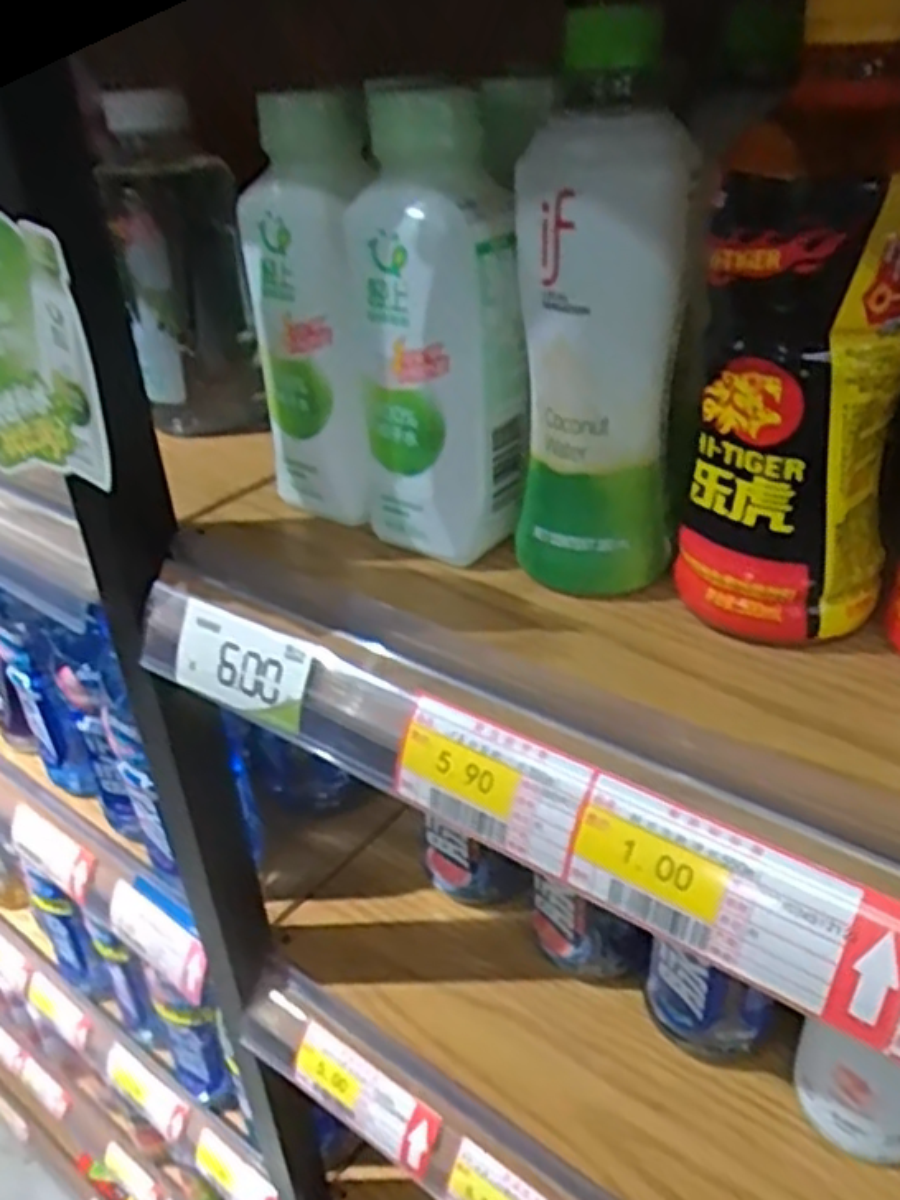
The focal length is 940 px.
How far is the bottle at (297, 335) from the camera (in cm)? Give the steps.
Edge pixels: (305, 89), (300, 509)
Physical size: about 16.7 cm
Size in pixels = sqrt((305 - 300)^2 + (509 - 89)^2) = 420 px
Depth = focal length * physical size / size in pixels = 940 * 16.7 / 420 = 37.4 cm
